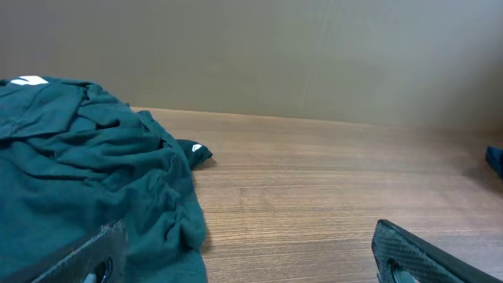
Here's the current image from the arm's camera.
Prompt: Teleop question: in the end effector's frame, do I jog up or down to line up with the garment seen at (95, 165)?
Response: Down.

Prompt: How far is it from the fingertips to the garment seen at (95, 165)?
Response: About 25.2 centimeters.

